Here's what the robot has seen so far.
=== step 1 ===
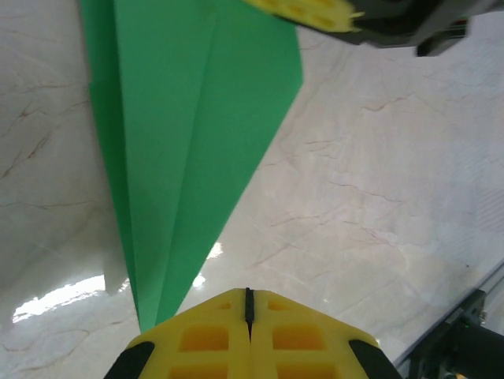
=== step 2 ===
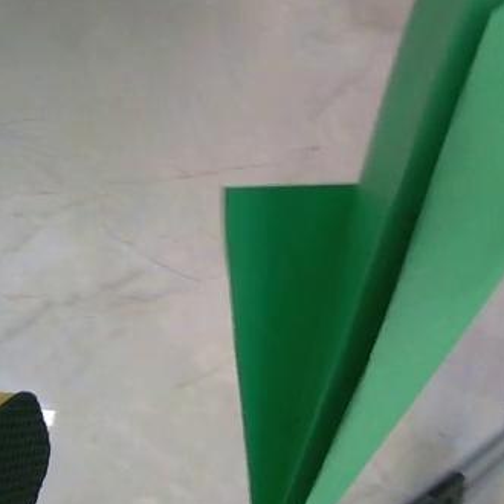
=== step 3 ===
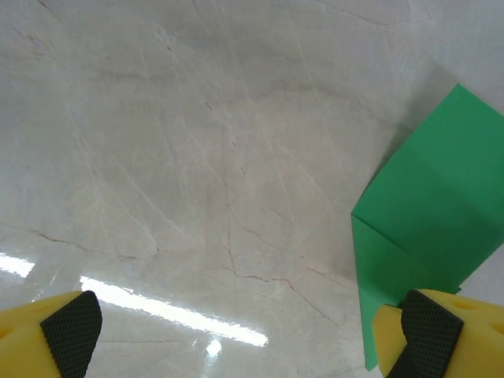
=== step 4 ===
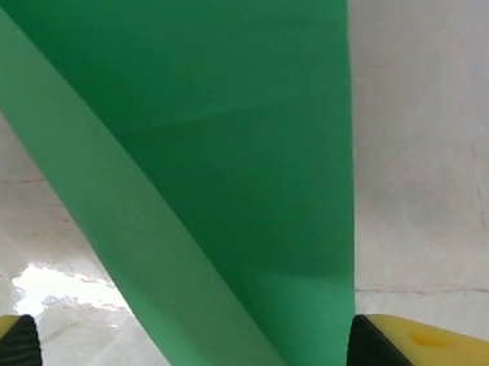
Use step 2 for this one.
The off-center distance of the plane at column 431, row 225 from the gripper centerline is 0.8 inches right.
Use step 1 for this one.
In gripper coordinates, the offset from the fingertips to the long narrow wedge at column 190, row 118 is 0.9 inches left, 1.7 inches up and 2.2 inches forward.
